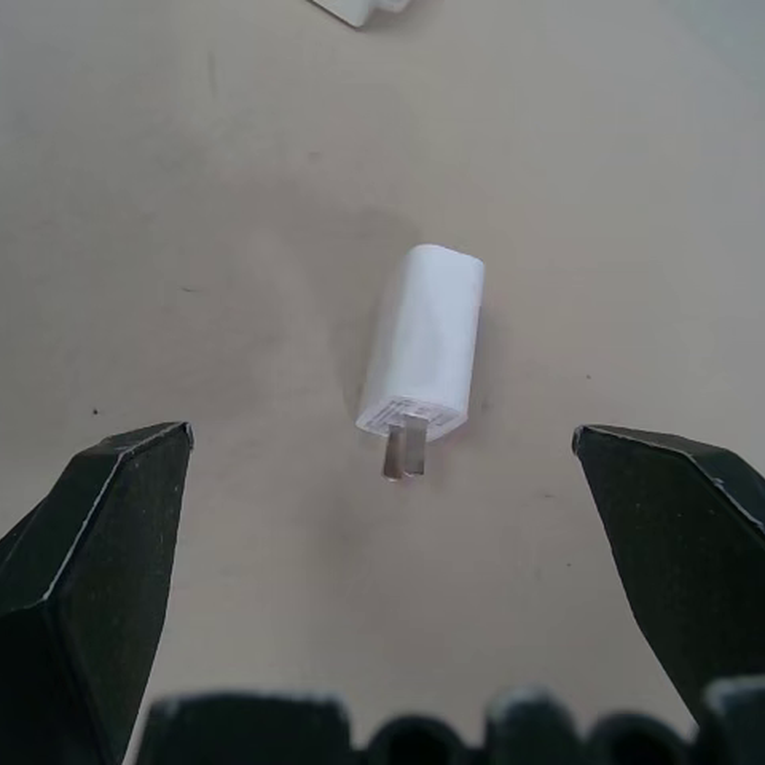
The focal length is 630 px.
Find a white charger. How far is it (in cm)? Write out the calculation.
Pixel: (415, 399)
Opposite edges: (400, 477), (446, 249)
Apparent size = sqrt((446 - 400)^2 + (477 - 249)^2) = 233 px
Actual size: about 6.9 cm
Depth = focal length * actual size / apparent size = 630 * 6.9 / 233 = 18.7 cm
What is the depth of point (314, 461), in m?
0.18
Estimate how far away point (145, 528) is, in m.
0.08
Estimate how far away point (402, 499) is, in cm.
18.6
